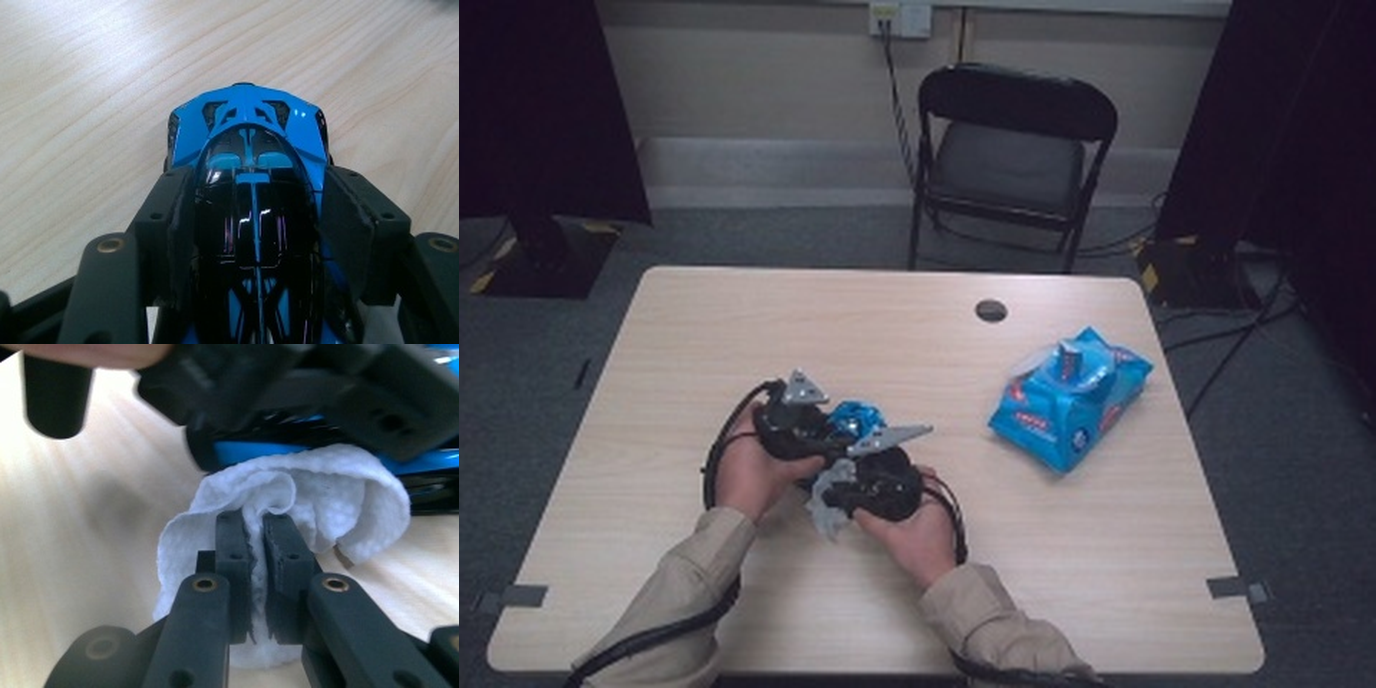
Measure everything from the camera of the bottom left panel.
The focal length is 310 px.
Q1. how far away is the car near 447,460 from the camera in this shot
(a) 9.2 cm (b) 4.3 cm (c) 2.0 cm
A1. a

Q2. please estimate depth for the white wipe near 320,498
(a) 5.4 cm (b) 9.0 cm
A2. b

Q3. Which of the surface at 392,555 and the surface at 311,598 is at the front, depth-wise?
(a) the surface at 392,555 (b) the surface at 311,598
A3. b

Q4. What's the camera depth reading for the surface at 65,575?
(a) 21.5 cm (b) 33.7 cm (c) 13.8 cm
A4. c

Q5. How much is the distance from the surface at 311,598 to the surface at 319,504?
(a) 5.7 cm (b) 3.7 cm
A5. b

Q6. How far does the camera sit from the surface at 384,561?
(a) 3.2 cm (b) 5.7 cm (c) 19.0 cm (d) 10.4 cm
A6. d

